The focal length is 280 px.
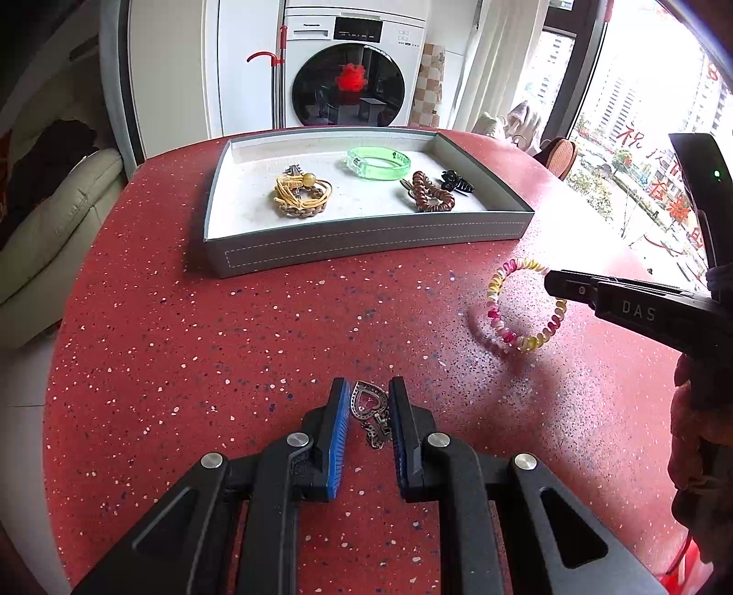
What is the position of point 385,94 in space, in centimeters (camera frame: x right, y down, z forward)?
(7.1, -97.2, 98.4)

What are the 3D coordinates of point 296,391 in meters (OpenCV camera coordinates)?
(-0.040, 0.043, 0.146)

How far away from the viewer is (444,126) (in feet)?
4.106

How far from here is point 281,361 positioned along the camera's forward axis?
15.5 centimetres

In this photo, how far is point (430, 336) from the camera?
178mm

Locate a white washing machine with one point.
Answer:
(348,78)

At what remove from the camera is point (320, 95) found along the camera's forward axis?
0.916 m

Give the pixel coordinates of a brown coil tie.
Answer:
(431,197)

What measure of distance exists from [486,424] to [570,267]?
0.719ft

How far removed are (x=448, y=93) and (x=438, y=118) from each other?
6.99 inches

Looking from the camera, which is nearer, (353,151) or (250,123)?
(353,151)

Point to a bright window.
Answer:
(642, 115)

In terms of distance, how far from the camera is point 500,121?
2.356 feet

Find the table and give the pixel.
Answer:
[183,343]

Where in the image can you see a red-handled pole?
(283, 38)

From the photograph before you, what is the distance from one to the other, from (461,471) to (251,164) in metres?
0.359

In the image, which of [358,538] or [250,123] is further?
[250,123]

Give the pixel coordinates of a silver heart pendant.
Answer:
(367, 405)

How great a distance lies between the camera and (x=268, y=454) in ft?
0.221

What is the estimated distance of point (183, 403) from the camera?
131mm

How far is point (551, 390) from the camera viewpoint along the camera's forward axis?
0.163m

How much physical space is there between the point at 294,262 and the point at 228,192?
0.137 metres

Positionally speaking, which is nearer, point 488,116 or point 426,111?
point 488,116
